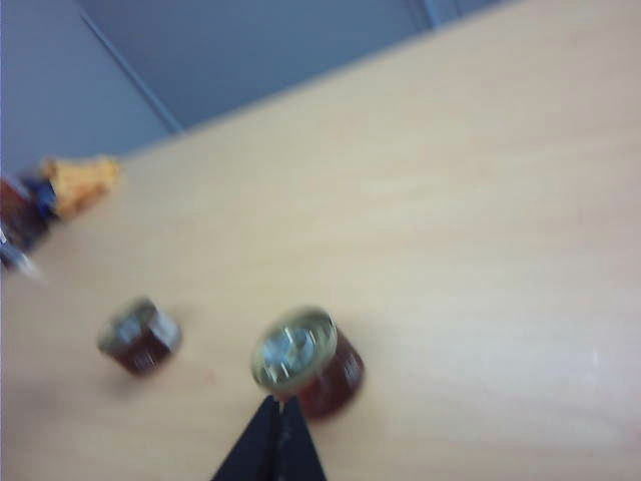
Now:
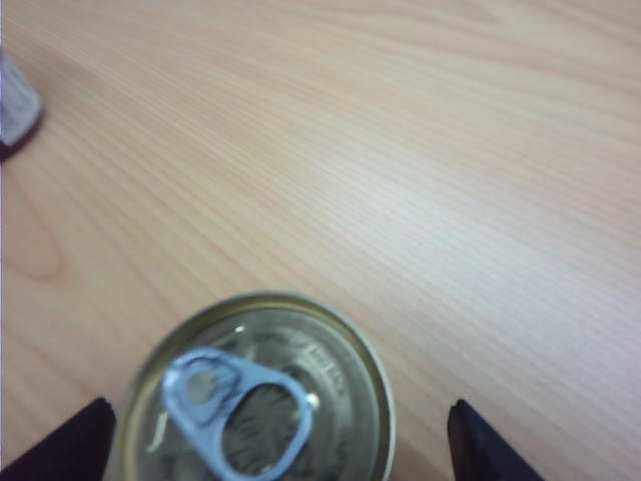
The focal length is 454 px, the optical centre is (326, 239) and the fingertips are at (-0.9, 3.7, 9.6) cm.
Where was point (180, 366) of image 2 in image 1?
[266, 343]
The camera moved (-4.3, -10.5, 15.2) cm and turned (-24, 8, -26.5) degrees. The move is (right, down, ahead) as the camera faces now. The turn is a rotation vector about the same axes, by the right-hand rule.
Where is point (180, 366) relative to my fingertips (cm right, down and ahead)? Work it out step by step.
Match in image 1: (266, 343)
Lens distortion: small
Corrected for the turn = (266, 343) rotated by (24, -8, 26.5) degrees = (203, 102)
Disparity in y = 102 - 366 = -264 px
Pixels from centre = 102 - 239 = -137 px
Depth = (focal length · move down - pixels from centre · move ahead) / disparity = (454 · (-10.5) - (-137) · 15.2) / (-264) = (-4767 - (-2082.4)) / (-264) = -2684.6 / (-264) = 10.2 cm
Right of the camera = (x - centre x) · depth / focal length = (180 - 326) · 10.2 / 454 = -3.3 cm
Down from the camera = (y - centre y) · depth / focal length = (366 - 239) · 10.2 / 454 = 2.9 cm
From the fingertips = (right, down, depth) - fingertips = (-3.3, 2.9, 10.2) - (-0.9, 3.7, 9.6) = (-2.4, -0.8, 0.6) cm
Between the fingers? maybe
